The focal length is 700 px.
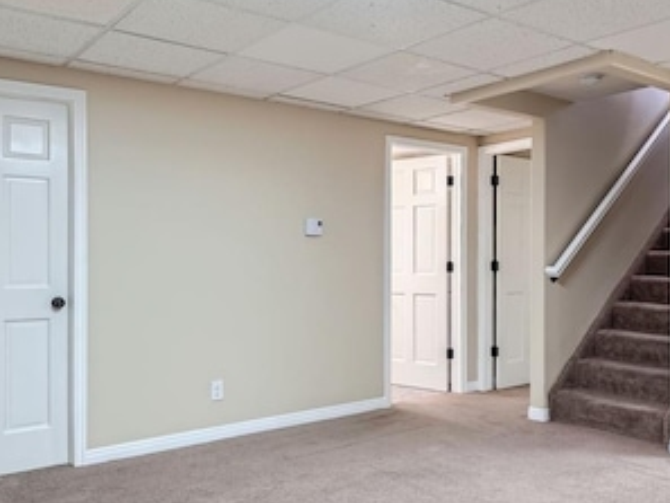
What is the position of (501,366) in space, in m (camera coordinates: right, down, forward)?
(1.50, 1.03, 6.13)

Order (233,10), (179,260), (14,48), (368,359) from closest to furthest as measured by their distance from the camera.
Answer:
(233,10) → (14,48) → (179,260) → (368,359)

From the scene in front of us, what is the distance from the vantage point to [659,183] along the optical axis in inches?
236

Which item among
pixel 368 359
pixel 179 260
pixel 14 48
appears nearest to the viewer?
pixel 14 48

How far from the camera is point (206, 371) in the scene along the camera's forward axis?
4.49 metres

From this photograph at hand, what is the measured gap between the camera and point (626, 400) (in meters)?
4.62

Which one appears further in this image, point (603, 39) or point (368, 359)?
point (368, 359)

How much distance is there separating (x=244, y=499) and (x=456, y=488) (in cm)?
104

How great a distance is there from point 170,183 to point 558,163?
275 cm

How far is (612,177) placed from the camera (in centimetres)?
550

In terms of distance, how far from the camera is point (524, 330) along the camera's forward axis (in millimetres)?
6348

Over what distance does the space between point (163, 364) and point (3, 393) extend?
86 cm

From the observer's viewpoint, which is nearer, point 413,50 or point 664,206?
point 413,50

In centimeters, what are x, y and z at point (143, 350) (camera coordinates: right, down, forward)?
(-113, 60, 427)

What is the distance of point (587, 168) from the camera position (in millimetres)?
5284

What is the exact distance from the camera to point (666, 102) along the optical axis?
19.7 feet

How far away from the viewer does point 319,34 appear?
10.9ft

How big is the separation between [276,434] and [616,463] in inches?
83.6

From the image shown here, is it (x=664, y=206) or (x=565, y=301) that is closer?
(x=565, y=301)

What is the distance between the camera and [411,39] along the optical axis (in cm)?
335

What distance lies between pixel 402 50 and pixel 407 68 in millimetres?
332

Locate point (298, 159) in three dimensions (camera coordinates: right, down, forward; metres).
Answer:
(-0.24, -0.64, 4.91)

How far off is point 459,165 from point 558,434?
2468 mm
